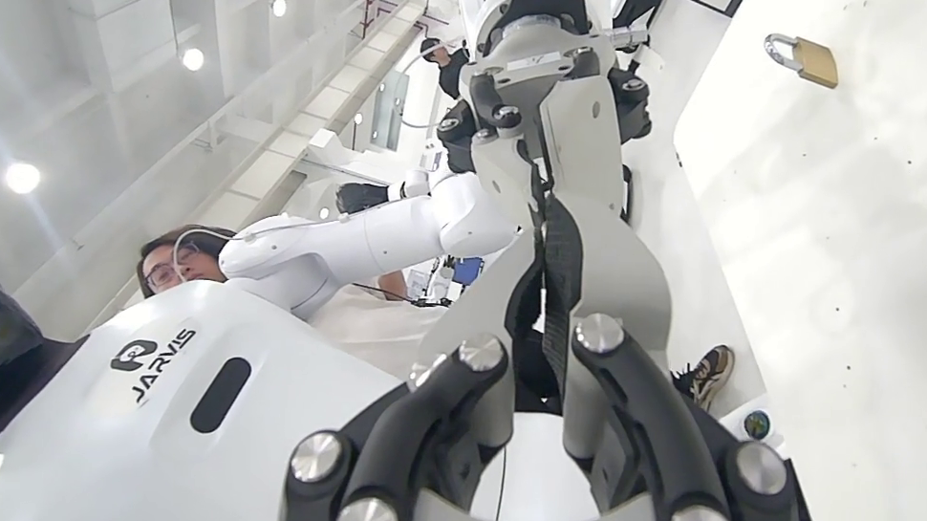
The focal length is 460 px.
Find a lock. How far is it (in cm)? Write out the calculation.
Position in the image: (802, 60)
Endpoints: (763, 44), (837, 71)
Apparent span = √((837 - 763)² + (71 - 44)²) = 79 px
Physical span ≈ 6.4 cm
Depth = focal length · physical span / apparent span = 460 · 6.4 / 79 = 37.3 cm
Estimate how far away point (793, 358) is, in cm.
33.9
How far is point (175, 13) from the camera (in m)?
3.81
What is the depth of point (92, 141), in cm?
347.1
